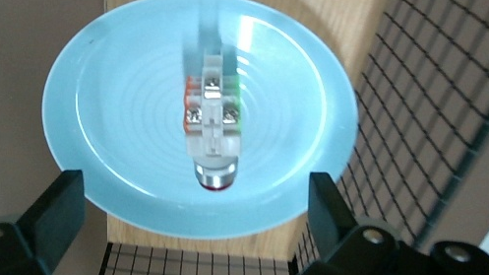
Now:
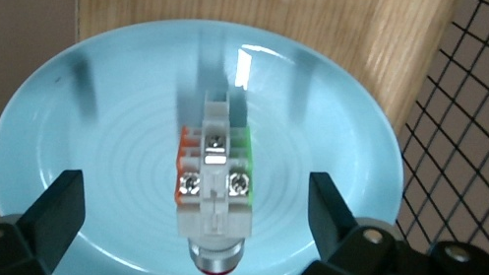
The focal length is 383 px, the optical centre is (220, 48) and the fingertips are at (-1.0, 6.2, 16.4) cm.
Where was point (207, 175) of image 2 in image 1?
[206, 106]
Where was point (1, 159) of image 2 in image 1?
[50, 106]
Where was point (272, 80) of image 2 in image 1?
[255, 39]
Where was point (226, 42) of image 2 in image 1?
[220, 10]
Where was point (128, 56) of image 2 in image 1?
[145, 22]
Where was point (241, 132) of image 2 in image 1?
[232, 79]
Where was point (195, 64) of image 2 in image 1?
[196, 28]
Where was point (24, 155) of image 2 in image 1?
[65, 101]
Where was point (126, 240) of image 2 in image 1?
[146, 173]
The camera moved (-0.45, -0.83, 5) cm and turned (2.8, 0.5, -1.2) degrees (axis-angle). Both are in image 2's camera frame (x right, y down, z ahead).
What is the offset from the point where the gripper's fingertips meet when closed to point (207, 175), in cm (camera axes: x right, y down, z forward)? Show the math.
Match in image 1: (206, 106)
Lens distortion: small
Without the rotation = (206, 106) rotated by (-2.8, -0.5, 1.2) degrees = (201, 125)
Disparity in y = 125 - 175 = -50 px
Pixels from centre = 125 - 48 = 77 px
Depth = (focal length * move down - pixels from centre * move ahead) / disparity = (383 * (-0.83) - 77 * 5) / (-50) = (-317.89 - 385) / (-50) = -702.89 / (-50) = 14.1 cm
Right of the camera = (x - centre x) * depth / focal length = (207 - 220) * 14.1 / 383 = -0.5 cm
Down from the camera = (y - centre y) * depth / focal length = (175 - 48) * 14.1 / 383 = 4.7 cm
Offset = (right, down, depth) - fingertips = (-0.5, 4.7, 14.1) - (-1.0, 6.2, 16.4) = (0.5, -1.5, -2.3) cm
Is that point where the fingertips would close? maybe
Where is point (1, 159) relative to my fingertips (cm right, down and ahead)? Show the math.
Match in image 1: (50, 106)
Lens distortion: small
Without the rotation = (50, 106) rotated by (-2.8, -0.5, 1.2) degrees = (43, 122)
Disparity in x = 43 - 1 = 42 px
Pixels from centre = 43 - 220 = -177 px
Depth = (focal length * move right - pixels from centre * move ahead) / disparity = (383 * (-0.45) - (-177) * 5) / 42 = (-172.35 - (-885)) / 42 = 712.65 / 42 = 17.0 cm
Right of the camera = (x - centre x) * depth / focal length = (1 - 220) * 17.0 / 383 = -9.7 cm
Down from the camera = (y - centre y) * depth / focal length = (159 - 48) * 17.0 / 383 = 4.9 cm
Offset = (right, down, depth) - fingertips = (-9.7, 4.9, 17.0) - (-1.0, 6.2, 16.4) = (-8.7, -1.3, 0.6) cm
Is that point where the fingertips would close? no
